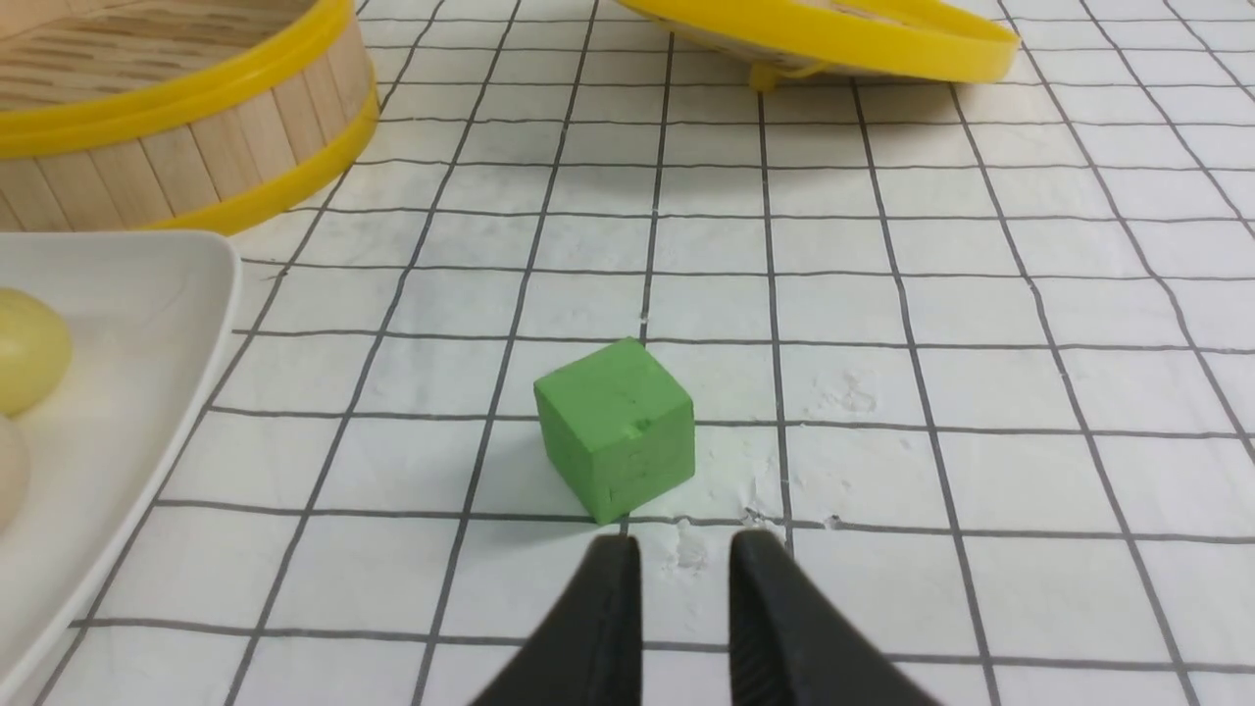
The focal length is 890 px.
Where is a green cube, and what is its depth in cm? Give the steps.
Position in the image: (612, 400)
Opposite edges: (582, 359), (657, 495)
Apparent size = √((657 - 582)² + (495 - 359)²) = 155 px
True size ≈ 4.6 cm
Distance from the camera = focal length · true size / apparent size = 890 · 4.6 / 155 = 26.4 cm
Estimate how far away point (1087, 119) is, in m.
0.421
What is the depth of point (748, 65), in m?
0.470
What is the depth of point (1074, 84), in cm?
44.6
